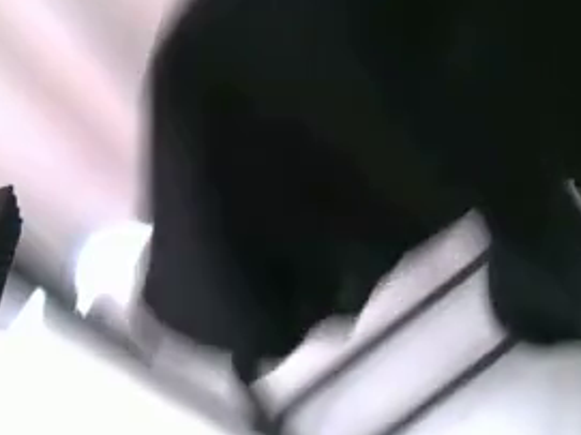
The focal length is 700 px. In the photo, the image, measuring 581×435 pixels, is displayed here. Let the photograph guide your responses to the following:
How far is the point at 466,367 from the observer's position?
1166 mm

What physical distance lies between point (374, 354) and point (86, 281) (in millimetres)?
657

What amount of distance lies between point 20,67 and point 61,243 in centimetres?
44.9

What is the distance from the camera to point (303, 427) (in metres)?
1.20

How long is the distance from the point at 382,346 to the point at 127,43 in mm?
717

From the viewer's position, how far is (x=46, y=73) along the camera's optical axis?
1.24 metres

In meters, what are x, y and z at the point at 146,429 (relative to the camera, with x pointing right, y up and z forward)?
(-0.274, -0.400, 1.291)

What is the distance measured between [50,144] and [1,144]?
0.311ft

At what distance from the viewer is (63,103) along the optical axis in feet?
4.24

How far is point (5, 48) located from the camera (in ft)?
3.82

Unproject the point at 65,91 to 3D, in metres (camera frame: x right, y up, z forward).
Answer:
(-0.424, 0.236, 1.277)

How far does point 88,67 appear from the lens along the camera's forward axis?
127.3 centimetres

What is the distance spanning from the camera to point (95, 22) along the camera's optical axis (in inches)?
48.12

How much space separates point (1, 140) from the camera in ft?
4.18

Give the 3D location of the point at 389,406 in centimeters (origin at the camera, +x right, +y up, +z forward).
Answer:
(15.7, -31.2, 117.1)

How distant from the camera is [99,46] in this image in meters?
1.26
